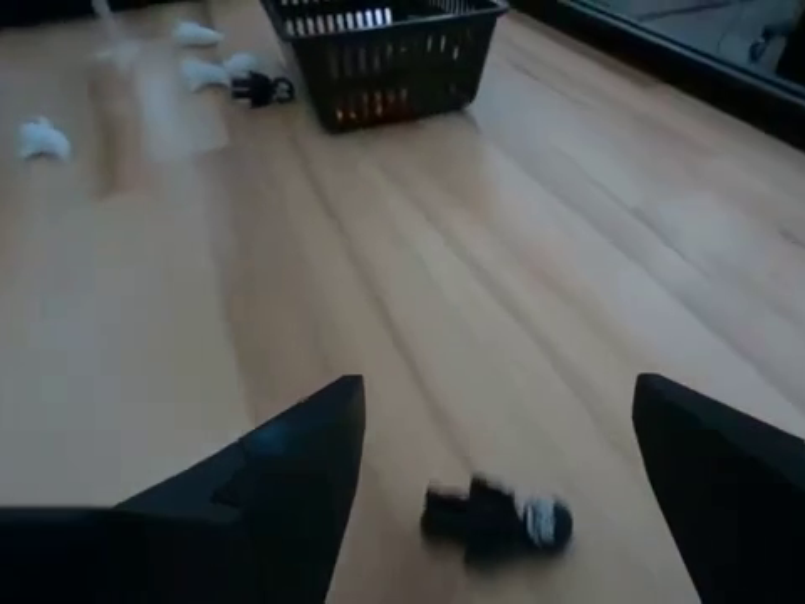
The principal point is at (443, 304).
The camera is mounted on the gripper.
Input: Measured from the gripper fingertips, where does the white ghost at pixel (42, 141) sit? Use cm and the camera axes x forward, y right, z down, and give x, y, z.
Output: (18.0, -22.4, -10.6)
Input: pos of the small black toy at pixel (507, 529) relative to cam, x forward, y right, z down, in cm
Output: (13.1, 1.6, 5.4)
